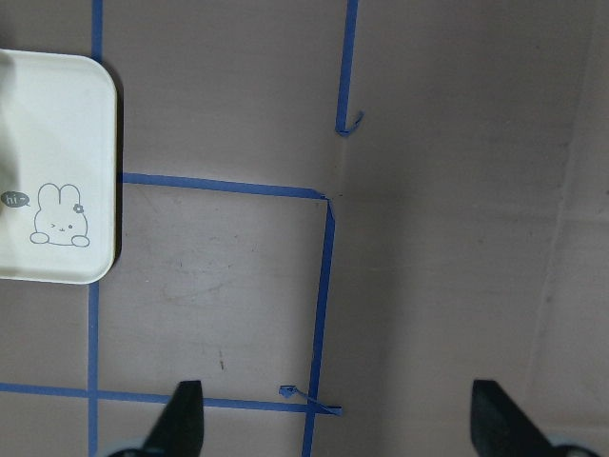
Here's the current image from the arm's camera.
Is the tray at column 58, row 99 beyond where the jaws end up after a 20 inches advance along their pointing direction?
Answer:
Nope.
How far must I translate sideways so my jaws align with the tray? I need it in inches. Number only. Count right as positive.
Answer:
-10.1
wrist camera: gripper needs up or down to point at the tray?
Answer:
up
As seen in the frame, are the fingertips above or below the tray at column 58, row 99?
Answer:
Below.
